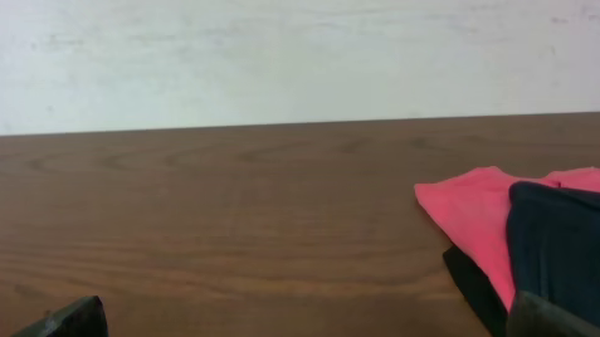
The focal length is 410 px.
### Checking: how far is pixel column 184, row 25 from my camera right now?
22.0 inches

### Does pixel column 206, row 193 sit beyond the 30 inches mark from the camera? (yes/no)
No

### Pixel column 338, row 59 is how far from the camera?
21.9 inches

### What's the distance between pixel column 338, row 59 and pixel column 289, row 259?
12.1 inches

### distance from camera to pixel column 542, row 53?
20.5 inches

### What's the z-distance of pixel column 35, row 332 from the camera?
2.9 inches

